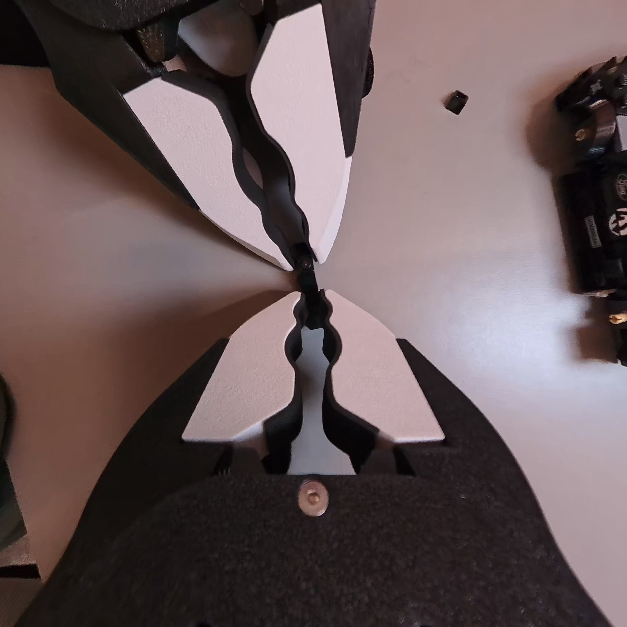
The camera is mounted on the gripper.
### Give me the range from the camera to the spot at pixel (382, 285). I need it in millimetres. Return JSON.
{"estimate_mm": 153}

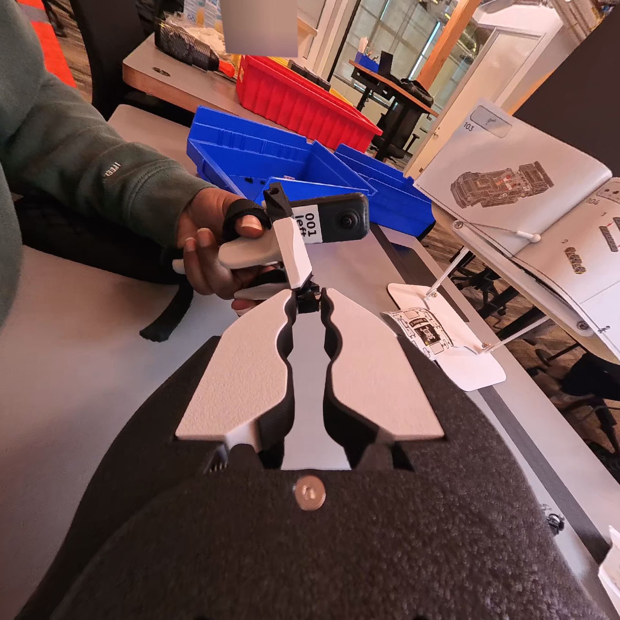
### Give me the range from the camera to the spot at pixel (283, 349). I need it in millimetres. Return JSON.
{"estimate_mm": 96}

